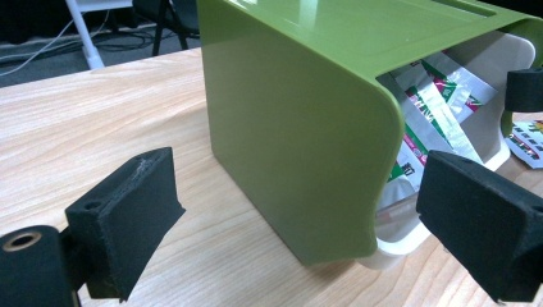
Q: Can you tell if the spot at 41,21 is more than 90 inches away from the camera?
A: No
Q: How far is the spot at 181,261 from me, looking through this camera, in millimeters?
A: Approx. 169 millimeters
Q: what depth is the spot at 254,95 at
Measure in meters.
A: Approx. 0.141 meters
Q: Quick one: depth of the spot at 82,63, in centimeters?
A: Approx. 153.8 centimeters
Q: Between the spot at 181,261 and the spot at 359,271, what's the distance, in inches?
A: Approx. 4.3 inches
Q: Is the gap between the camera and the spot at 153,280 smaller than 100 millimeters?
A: No
